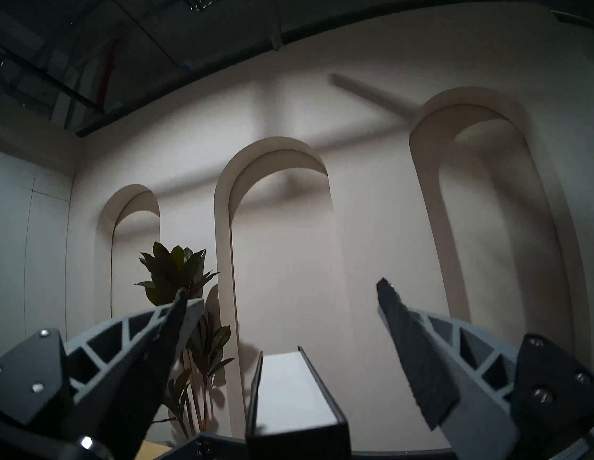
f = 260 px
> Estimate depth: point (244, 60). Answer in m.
1.98
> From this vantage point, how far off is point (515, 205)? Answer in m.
1.38
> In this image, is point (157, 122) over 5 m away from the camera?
nope
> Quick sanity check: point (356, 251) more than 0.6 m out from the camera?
yep
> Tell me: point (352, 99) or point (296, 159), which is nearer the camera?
point (352, 99)
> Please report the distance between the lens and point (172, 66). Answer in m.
3.70
